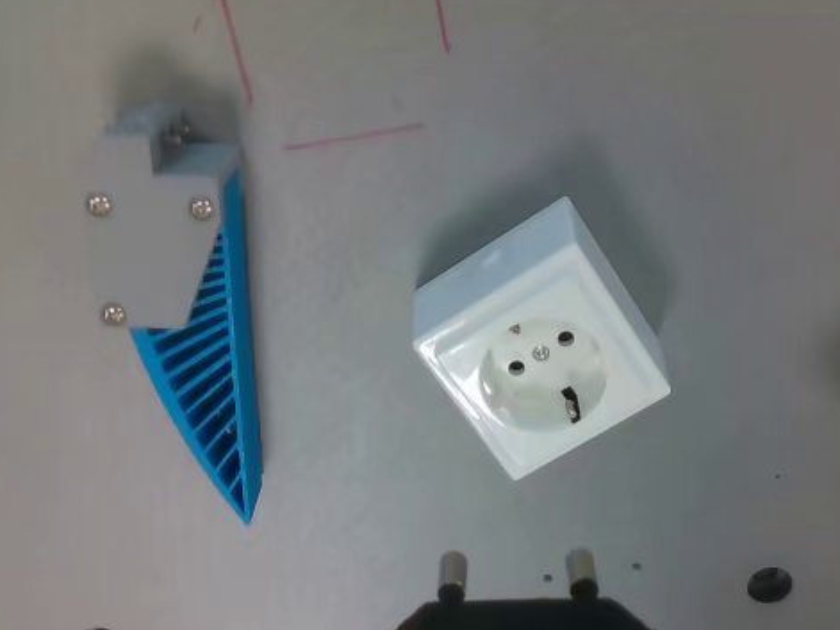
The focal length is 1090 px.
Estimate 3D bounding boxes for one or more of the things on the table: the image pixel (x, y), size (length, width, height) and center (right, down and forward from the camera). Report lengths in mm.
- white power socket: [535, 338]; [62, 62, 50]; [40, 5, 357] mm

